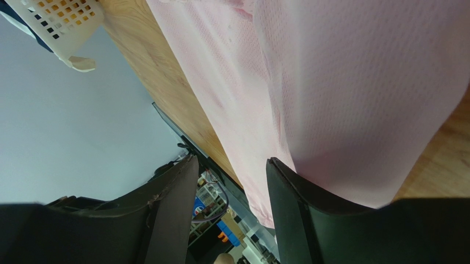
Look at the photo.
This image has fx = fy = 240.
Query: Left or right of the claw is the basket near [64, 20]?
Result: left
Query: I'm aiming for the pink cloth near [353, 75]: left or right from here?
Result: right
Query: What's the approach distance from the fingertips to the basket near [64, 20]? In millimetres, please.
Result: approx. 286 mm
